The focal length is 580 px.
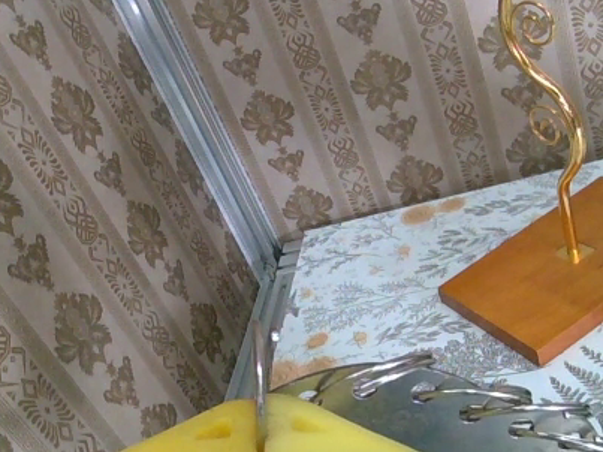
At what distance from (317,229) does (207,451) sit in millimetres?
694

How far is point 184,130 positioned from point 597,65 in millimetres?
455

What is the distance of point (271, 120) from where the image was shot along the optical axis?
0.711 meters

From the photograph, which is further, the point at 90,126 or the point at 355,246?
the point at 355,246

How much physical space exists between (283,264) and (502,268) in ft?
0.984

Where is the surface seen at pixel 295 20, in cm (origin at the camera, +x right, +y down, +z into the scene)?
(-0.7, -22.7, 64.0)

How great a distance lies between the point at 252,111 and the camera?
2.322 ft

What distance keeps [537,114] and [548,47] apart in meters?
0.074

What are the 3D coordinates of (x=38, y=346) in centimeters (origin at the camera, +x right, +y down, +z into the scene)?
(-19.3, 8.8, 41.3)

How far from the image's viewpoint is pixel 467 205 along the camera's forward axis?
0.685 meters

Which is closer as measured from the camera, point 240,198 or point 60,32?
point 60,32

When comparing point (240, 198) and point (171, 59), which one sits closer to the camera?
point (171, 59)

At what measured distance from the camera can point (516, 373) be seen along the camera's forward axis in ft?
1.544

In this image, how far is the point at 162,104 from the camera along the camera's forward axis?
663mm

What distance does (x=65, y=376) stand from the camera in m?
0.430

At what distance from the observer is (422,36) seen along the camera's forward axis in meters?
0.632

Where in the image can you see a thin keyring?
(261,353)

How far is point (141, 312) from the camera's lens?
53.9cm
